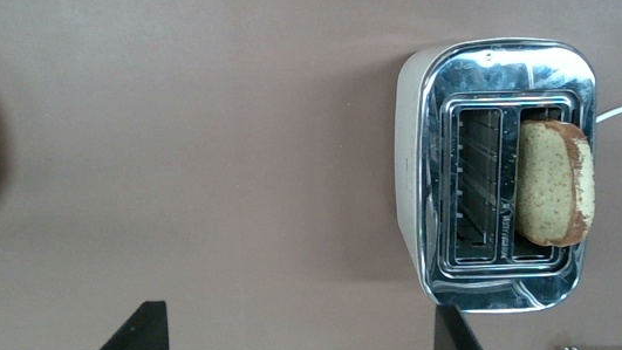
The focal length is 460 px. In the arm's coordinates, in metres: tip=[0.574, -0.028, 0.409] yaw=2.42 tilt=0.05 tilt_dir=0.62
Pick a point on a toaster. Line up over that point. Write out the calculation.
Toaster: pixel (466, 95)
Going straight down, the gripper lands at: (327, 143)
Error right in the picture ≈ 0.120 m
Error up in the picture ≈ 0.067 m
Picture right, in the arm's axes = (cos(yaw), sin(yaw)) = (cos(2.42), sin(2.42)) = (-0.751, 0.661)
Picture up, in the arm's axes = (-sin(yaw), cos(yaw)) = (-0.661, -0.751)
Move = error right · picture right + error up · picture up = 0.120 · (-0.751, 0.661) + 0.067 · (-0.661, -0.751) = (-0.134, 0.029) m
Goal = tip + move = (0.574, -0.028) + (-0.134, 0.029) = (0.440, 0.001) m
Length of the move = √((-0.134)² + 0.029²) = 0.137 m
Already lined up (within 0.02 m)? 0.137 ≥ 0.02, so no
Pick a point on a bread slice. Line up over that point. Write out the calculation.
Bread slice: pixel (555, 205)
Going straight down, the gripper lands at: (327, 143)
Error right in the picture ≈ 0.188 m
Error up in the picture ≈ -0.022 m
Picture right, in the arm's axes = (cos(yaw), sin(yaw)) = (cos(2.42), sin(2.42)) = (-0.751, 0.661)
Picture up, in the arm's axes = (-sin(yaw), cos(yaw)) = (-0.661, -0.751)
Move = error right · picture right + error up · picture up = 0.188 · (-0.751, 0.661) + (-0.022) · (-0.661, -0.751) = (-0.127, 0.141) m
Goal = tip + move = (0.574, -0.028) + (-0.127, 0.141) = (0.447, 0.113) m
Length of the move = √((-0.127)² + 0.141²) = 0.190 m
Already lined up (within 0.02 m)? 0.190 ≥ 0.02, so no
